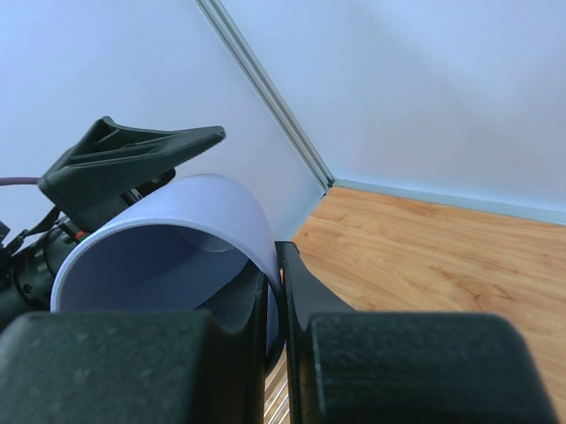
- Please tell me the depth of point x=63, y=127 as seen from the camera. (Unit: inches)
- Somewhere near 22.7 inches.
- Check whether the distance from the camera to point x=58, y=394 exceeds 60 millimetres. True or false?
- False.
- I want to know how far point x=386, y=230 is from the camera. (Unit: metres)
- Estimated at 0.671 metres.
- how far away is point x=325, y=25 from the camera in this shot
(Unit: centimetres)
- The depth is 53.9 centimetres.
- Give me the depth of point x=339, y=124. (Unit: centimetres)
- 71.3 centimetres or so.
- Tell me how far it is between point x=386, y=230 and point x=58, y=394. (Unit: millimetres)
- 682 millimetres or so.
